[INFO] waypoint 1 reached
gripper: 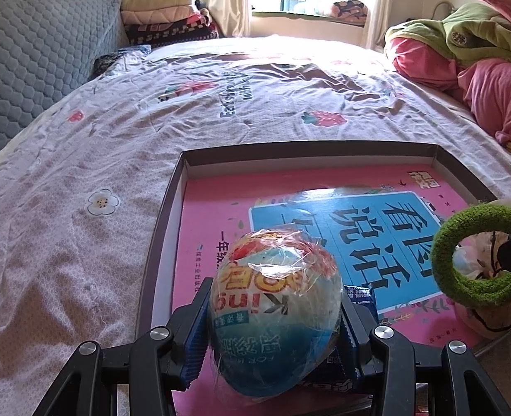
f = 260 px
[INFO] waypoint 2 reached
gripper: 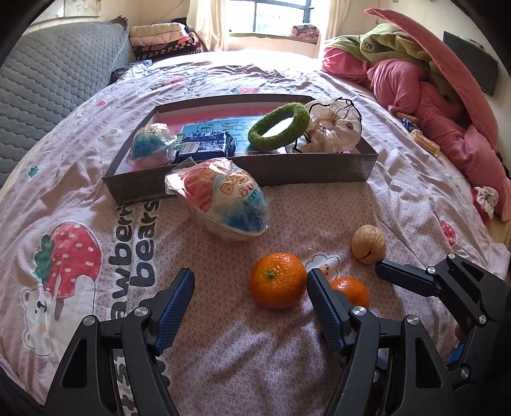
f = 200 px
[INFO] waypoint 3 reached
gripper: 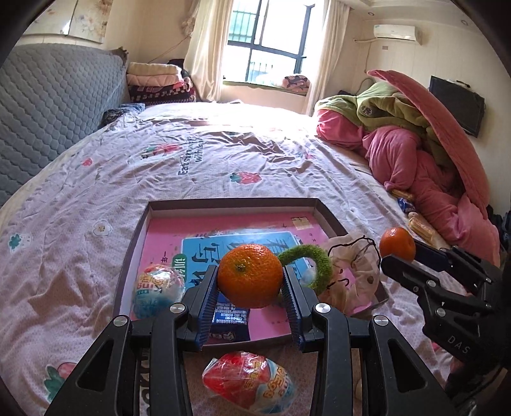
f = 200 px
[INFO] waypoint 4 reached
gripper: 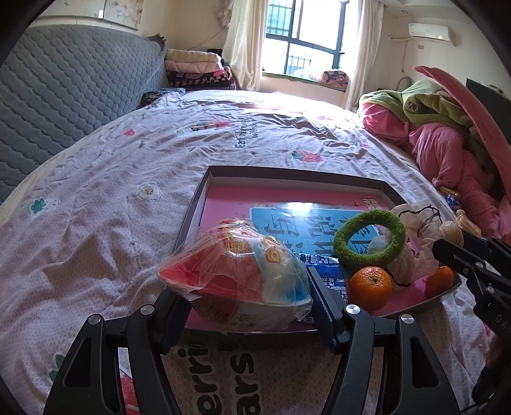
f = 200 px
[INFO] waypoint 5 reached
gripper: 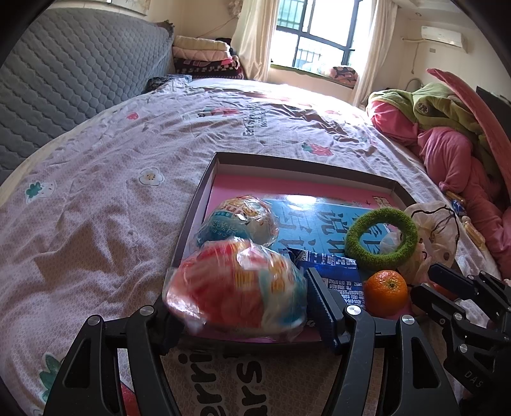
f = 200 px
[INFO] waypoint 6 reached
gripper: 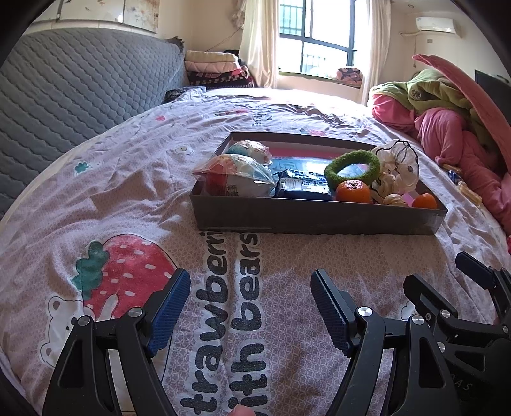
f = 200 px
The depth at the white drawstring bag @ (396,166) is twenty-one centimetres.
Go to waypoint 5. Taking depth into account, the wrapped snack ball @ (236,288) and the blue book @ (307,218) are sixteen centimetres apart.
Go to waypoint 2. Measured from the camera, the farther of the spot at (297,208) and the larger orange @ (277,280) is the spot at (297,208).
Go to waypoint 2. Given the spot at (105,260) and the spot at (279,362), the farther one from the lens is the spot at (105,260).
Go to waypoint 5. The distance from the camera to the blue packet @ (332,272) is thirteen centimetres.
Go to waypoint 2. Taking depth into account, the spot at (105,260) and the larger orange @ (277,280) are fourteen centimetres apart.
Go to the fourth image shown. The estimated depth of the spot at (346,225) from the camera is twenty centimetres.
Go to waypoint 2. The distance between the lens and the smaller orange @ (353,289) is eleven centimetres.
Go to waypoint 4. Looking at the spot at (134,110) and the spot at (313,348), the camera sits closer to the spot at (313,348).
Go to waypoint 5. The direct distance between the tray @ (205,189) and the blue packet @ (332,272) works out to fifteen centimetres.
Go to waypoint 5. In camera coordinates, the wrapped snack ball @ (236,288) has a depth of eight centimetres.
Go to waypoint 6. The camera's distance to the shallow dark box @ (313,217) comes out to seventeen centimetres.
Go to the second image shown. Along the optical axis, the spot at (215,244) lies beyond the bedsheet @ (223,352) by five centimetres.
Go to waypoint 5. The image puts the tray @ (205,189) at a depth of twenty centimetres.
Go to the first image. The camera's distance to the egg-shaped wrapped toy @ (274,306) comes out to seven centimetres.
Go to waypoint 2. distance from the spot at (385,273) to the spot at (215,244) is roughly fourteen centimetres
